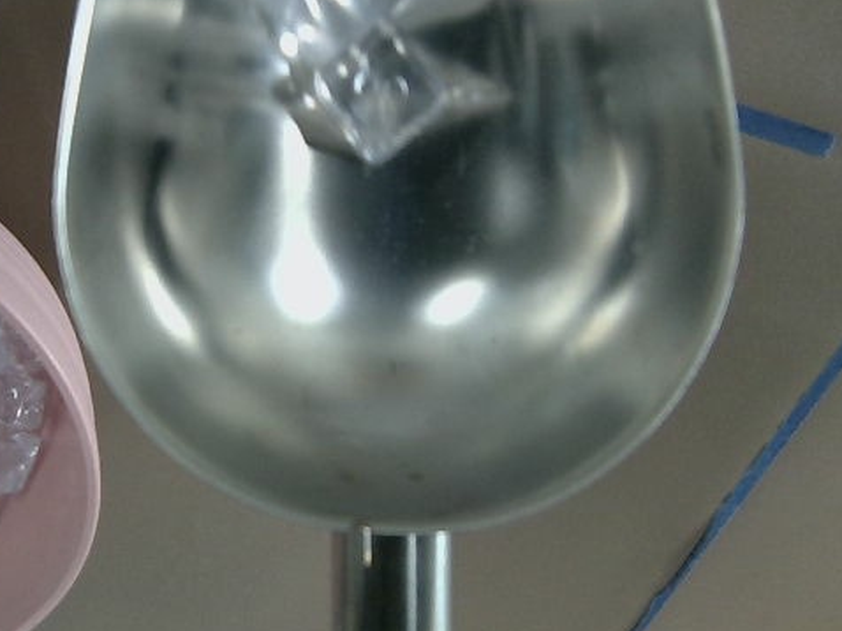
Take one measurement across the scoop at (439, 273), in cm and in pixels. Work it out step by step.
Physical size ≈ 11.9 cm
Edge pixels: (60, 273), (735, 273)
Size in the image = 735 − 60 = 675 px
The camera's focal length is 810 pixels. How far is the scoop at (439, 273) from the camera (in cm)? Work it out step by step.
Distance from the camera = focal length × physical size / size in the image = 810 × 11.9 / 675 = 14.3 cm
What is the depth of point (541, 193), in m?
0.154
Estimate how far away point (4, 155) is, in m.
0.293
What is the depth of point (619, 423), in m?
0.131
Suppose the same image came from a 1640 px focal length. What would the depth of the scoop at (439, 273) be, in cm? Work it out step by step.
Distance from the camera = focal length × physical size / size in the image = 1640 × 11.9 / 675 = 28.9 cm
